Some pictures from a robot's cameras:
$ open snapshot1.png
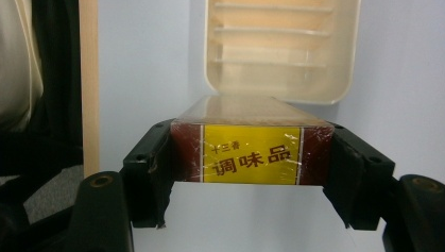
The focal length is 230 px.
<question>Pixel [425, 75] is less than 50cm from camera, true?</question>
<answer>yes</answer>
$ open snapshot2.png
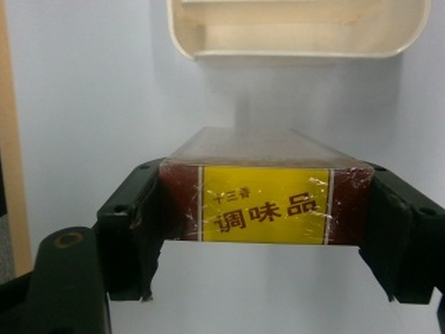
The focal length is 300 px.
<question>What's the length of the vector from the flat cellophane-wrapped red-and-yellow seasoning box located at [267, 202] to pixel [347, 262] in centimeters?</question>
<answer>24.0</answer>
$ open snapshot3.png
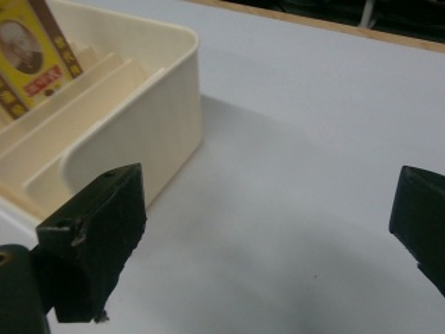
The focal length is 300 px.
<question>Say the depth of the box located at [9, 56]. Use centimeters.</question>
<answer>18.2</answer>
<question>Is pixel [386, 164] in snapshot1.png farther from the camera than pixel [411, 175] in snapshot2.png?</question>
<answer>no</answer>
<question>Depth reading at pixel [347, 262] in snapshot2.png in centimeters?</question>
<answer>27.7</answer>
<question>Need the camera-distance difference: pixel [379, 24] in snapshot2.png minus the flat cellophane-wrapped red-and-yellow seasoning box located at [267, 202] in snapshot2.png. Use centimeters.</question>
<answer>11.3</answer>
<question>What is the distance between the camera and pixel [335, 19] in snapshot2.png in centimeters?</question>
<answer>23.2</answer>
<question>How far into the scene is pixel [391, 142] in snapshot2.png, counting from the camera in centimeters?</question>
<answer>25.5</answer>
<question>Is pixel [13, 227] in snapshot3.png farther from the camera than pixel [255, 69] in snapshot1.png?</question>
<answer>no</answer>
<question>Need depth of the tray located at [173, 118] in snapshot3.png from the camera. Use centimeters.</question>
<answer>19.7</answer>
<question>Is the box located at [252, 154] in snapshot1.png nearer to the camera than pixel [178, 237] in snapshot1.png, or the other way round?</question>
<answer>box located at [252, 154] in snapshot1.png</answer>
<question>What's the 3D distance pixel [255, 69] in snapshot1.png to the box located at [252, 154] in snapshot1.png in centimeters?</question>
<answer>24.2</answer>
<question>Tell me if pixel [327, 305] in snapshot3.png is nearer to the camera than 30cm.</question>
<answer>yes</answer>
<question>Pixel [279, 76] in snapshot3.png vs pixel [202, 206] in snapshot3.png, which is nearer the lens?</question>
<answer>pixel [202, 206] in snapshot3.png</answer>
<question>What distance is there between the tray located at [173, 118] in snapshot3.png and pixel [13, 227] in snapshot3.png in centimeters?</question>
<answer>14.4</answer>
